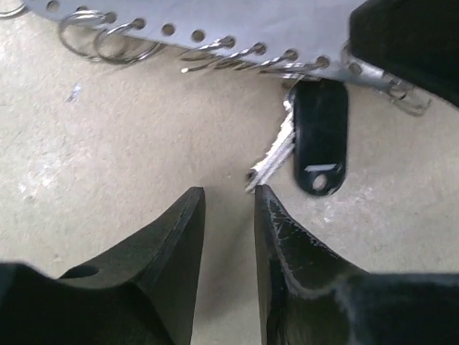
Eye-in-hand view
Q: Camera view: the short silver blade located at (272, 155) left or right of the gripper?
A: right
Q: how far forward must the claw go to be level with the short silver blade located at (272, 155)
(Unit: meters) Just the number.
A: 0.014
